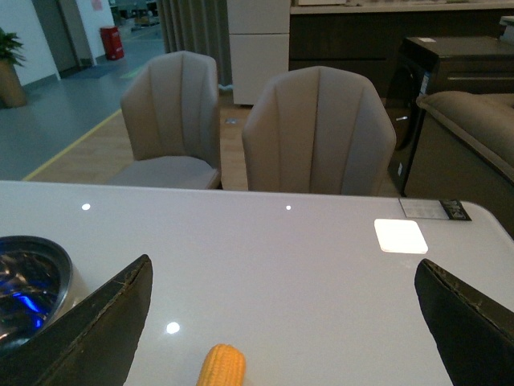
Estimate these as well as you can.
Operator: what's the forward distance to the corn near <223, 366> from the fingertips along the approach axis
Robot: 15.2 cm
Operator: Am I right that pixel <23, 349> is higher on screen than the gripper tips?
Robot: no
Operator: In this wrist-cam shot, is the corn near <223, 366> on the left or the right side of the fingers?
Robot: left
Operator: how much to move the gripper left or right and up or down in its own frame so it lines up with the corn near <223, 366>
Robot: 4.9 cm left, 29.6 cm down
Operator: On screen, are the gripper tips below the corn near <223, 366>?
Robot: no
